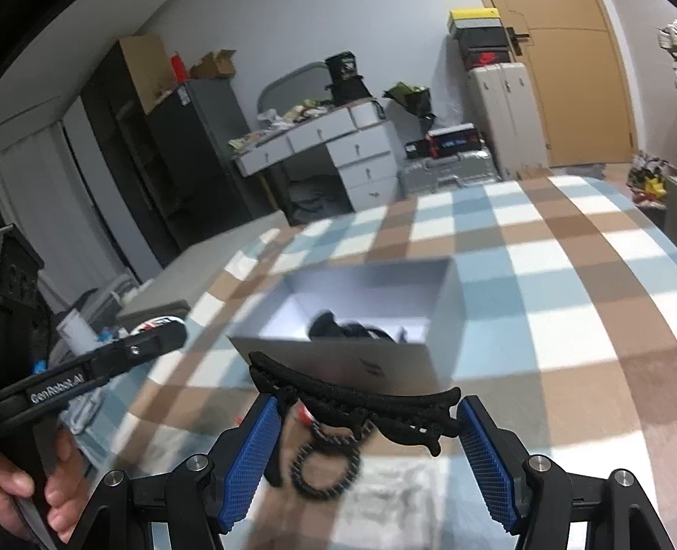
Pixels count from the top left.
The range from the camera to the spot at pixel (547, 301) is 22.9 cm.
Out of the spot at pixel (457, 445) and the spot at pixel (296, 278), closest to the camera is the spot at pixel (457, 445).
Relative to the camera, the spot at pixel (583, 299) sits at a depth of 20.9 cm.
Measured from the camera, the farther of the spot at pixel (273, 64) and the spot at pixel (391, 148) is the spot at pixel (273, 64).
